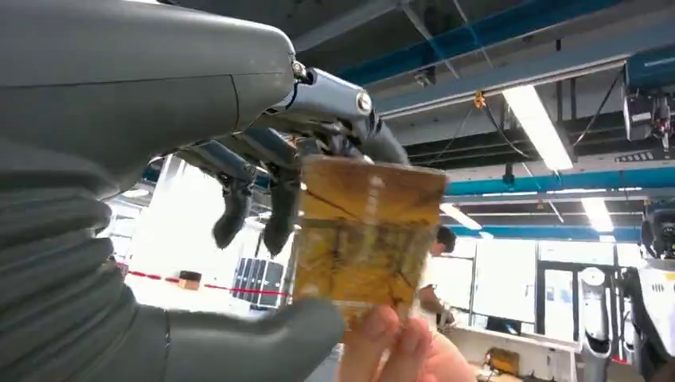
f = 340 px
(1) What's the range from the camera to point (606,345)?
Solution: 150.0 centimeters
